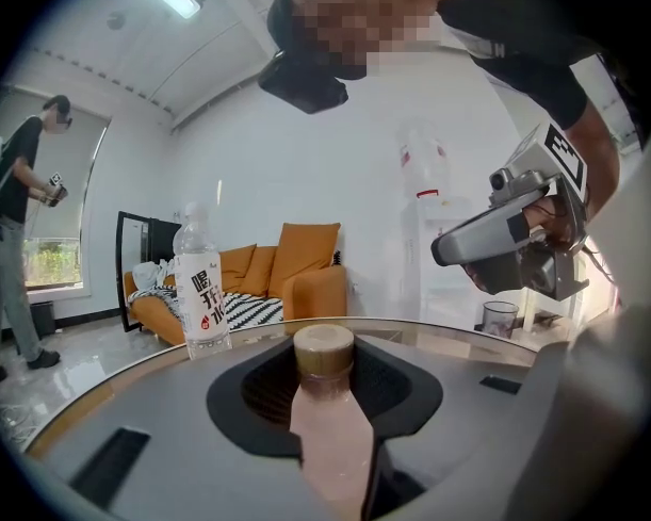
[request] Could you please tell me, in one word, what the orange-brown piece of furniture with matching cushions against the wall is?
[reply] Sofa
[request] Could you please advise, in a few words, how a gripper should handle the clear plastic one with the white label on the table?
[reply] Grip gently around the middle, keeping it upright.
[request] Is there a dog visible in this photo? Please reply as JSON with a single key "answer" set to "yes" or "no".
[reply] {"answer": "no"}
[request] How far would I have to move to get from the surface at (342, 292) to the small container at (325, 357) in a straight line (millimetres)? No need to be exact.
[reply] About 900 millimetres
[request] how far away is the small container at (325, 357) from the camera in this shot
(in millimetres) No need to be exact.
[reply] About 76 millimetres
